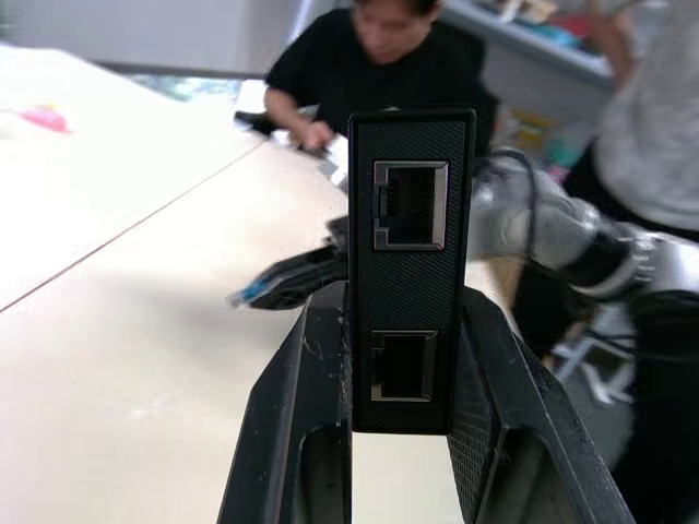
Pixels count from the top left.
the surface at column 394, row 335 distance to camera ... 7.7 centimeters.
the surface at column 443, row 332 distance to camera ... 7.6 centimeters.
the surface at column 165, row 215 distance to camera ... 37.7 centimeters.
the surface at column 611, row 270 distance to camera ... 31.9 centimeters.
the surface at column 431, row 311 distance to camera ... 7.6 centimeters.
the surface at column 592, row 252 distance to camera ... 31.4 centimeters.
